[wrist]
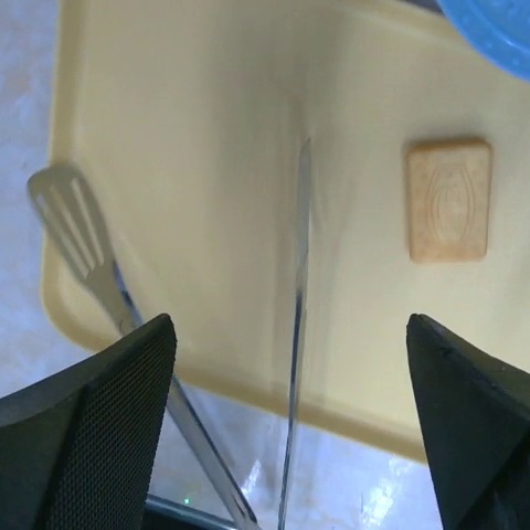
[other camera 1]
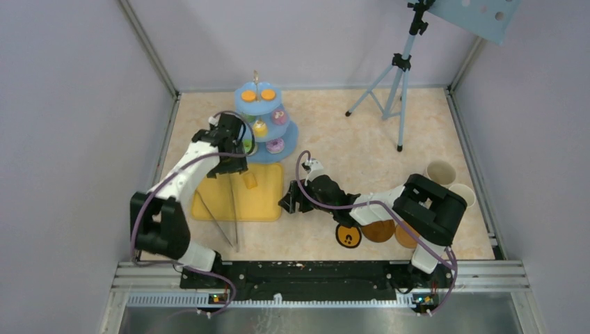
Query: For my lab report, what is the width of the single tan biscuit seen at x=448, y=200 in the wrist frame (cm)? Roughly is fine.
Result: 4 cm
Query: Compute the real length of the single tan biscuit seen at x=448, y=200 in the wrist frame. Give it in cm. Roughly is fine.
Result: 6 cm
